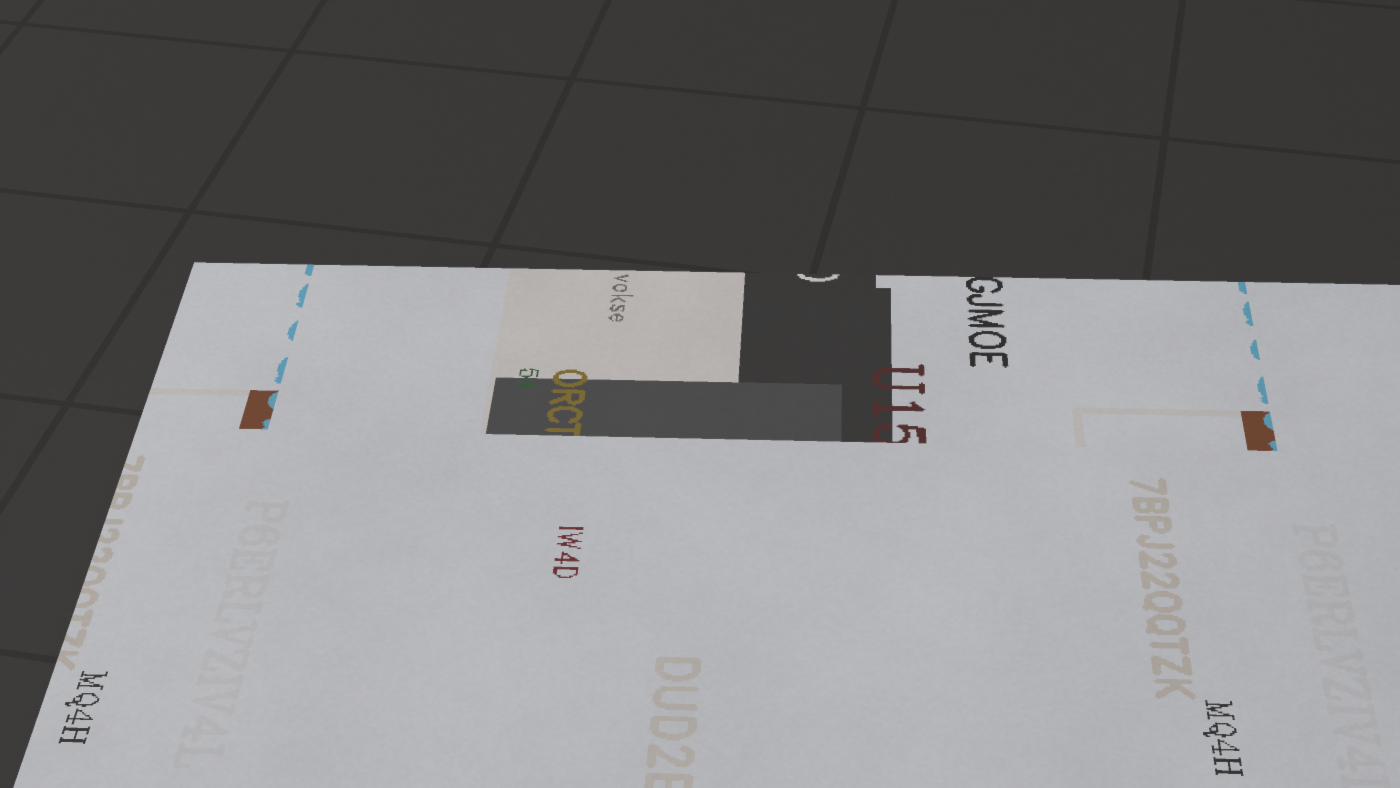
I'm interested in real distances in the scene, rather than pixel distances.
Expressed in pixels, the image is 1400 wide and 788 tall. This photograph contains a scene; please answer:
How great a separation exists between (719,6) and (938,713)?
19.9cm

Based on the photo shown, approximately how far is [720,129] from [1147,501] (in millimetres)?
129

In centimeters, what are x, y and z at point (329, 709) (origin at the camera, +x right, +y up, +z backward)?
(-4.6, -3.9, -32.6)

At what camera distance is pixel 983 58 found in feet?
1.546

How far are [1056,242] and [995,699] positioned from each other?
0.120 meters

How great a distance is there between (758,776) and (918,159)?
0.158 m

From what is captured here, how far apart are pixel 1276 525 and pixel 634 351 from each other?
3.75 inches

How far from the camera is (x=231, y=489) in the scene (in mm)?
360

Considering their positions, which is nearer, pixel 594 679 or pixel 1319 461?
pixel 594 679

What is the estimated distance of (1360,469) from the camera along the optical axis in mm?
360

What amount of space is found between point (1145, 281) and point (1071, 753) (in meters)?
0.100

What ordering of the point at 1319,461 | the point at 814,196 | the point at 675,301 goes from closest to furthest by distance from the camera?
the point at 1319,461 → the point at 675,301 → the point at 814,196

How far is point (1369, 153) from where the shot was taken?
44.5 centimetres

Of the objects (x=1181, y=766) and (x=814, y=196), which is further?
(x=814, y=196)

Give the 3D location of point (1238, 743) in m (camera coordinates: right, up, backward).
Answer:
(0.065, -0.042, -0.320)

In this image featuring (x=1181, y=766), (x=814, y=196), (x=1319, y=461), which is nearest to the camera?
(x=1181, y=766)

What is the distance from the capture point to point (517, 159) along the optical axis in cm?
44.7

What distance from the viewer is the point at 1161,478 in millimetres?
359

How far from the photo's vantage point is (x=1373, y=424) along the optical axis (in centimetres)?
36.8

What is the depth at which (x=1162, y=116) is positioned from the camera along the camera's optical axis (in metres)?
0.455

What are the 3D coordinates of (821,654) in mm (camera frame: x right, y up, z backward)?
(15, -33, -333)

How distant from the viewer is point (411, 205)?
437 mm

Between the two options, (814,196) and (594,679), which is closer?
(594,679)
